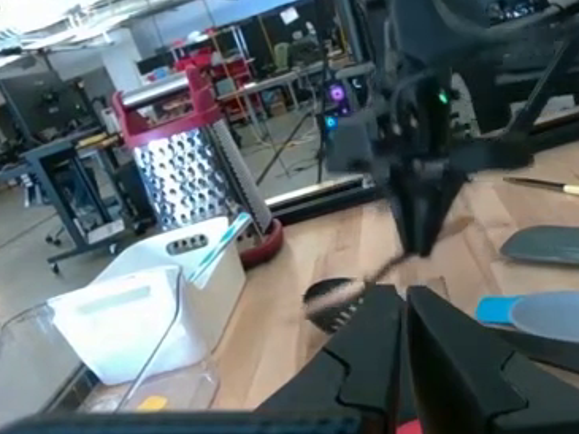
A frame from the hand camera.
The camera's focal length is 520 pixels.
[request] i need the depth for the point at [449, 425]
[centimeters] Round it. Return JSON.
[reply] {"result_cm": 7}
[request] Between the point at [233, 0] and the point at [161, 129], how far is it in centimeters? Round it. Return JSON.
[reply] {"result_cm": 416}
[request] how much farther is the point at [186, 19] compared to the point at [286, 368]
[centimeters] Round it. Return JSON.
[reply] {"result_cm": 400}
